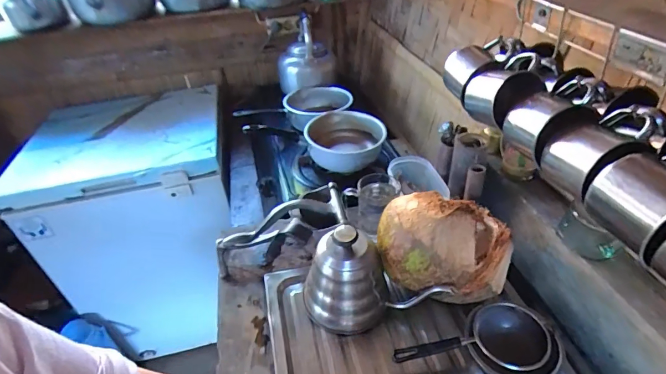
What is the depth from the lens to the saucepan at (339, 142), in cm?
98.2
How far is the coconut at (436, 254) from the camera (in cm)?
60.3
